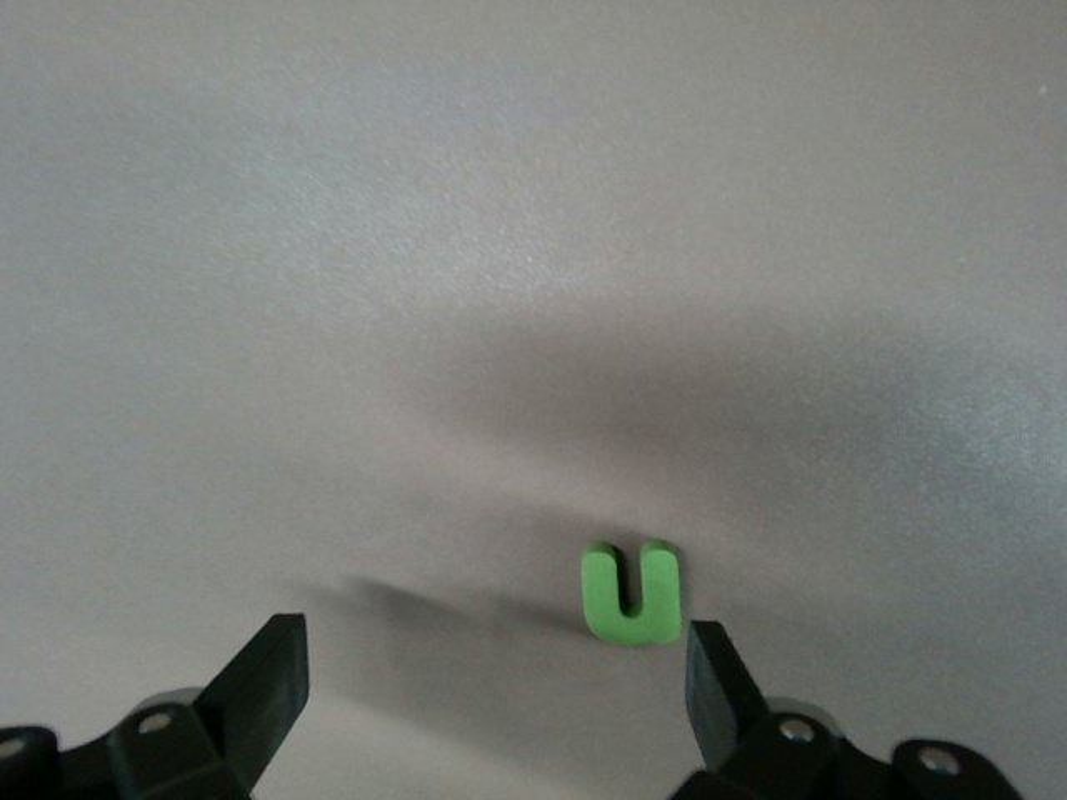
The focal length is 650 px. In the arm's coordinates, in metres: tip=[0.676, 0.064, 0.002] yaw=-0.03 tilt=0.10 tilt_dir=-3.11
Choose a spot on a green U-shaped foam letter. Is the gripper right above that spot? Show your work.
Green U-shaped foam letter: at (651, 620)
Going straight down, the gripper lands at: (502, 639)
Offset right in the image: about 0.038 m
Offset up in the image: about 0.009 m
Image right, in the arm's axes = (cos(yaw), sin(yaw)) = (cos(-0.03), sin(-0.03)) = (1.000, -0.030)
Image up, in the arm's axes = (-sin(yaw), cos(yaw)) = (0.030, 1.000)
Move = offset right * image right + offset up * image up = 0.038 * (1.000, -0.030) + 0.009 * (0.030, 1.000) = (0.038, 0.008) m
New position = tip + move = (0.676, 0.064) + (0.038, 0.008) = (0.714, 0.072) m
Length of the move = sqrt(0.038^2 + 0.008^2) = 0.039 m
Lined up (within 0.02 m)? 0.039 >= 0.02, so no
